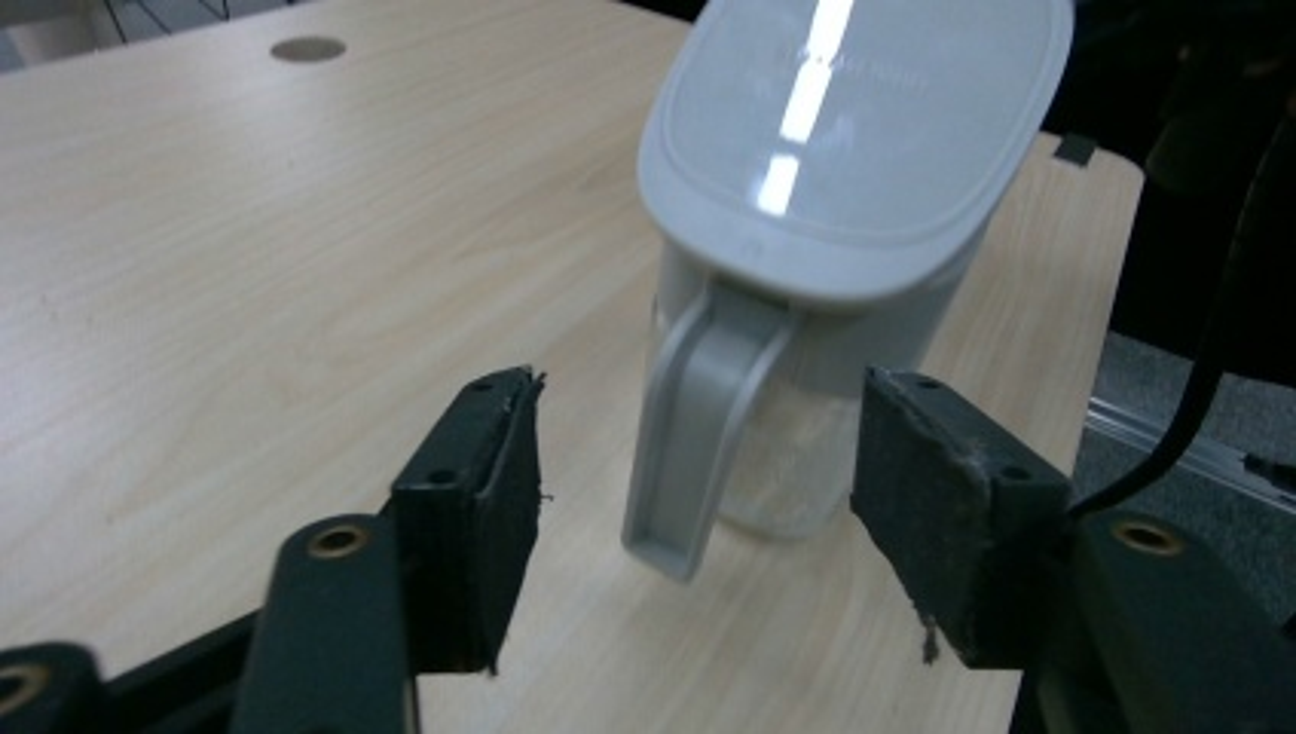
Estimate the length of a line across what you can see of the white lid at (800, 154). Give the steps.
True size ≈ 8.1 cm
Edge pixels: (640, 154), (1022, 154)
Apparent size = 1022 - 640 = 382 px
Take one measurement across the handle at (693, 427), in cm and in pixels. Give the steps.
True size ≈ 2.2 cm
Edge pixels: (643, 406), (736, 445)
Apparent size = sqrt((736 - 643)^2 + (445 - 406)^2) = 101 px
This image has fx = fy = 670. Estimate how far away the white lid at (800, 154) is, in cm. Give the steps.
Distance from the camera = focal length * true size / apparent size = 670 * 8.1 / 382 = 14.2 cm
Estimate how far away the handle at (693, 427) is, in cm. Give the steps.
Distance from the camera = focal length * true size / apparent size = 670 * 2.2 / 101 = 14.6 cm
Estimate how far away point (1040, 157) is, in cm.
44.1
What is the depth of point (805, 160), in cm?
14.3
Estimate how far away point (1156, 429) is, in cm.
116.0
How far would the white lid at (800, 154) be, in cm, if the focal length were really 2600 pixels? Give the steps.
Distance from the camera = focal length * true size / apparent size = 2600 * 8.1 / 382 = 55.1 cm
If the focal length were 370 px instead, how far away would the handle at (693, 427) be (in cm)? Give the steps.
Distance from the camera = focal length * true size / apparent size = 370 * 2.2 / 101 = 8.1 cm
